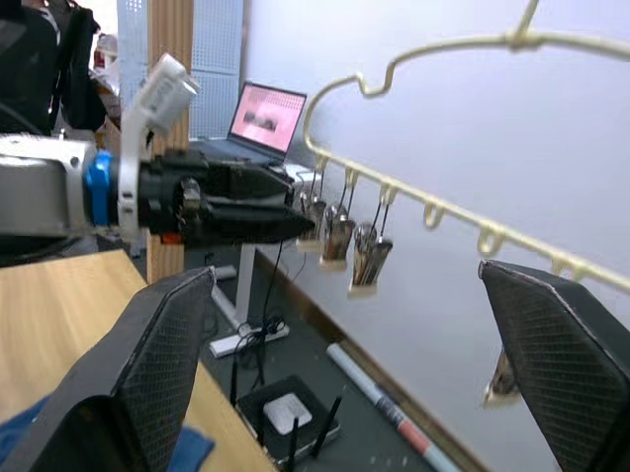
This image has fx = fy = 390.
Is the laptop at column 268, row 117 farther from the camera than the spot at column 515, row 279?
Yes
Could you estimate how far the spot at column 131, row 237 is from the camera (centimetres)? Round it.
25 centimetres
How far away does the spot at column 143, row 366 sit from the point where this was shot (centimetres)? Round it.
6 centimetres
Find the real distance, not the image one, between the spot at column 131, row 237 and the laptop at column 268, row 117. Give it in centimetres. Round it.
125 centimetres
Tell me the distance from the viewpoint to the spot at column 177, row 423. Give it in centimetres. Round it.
8 centimetres
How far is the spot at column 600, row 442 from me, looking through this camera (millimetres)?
64 millimetres
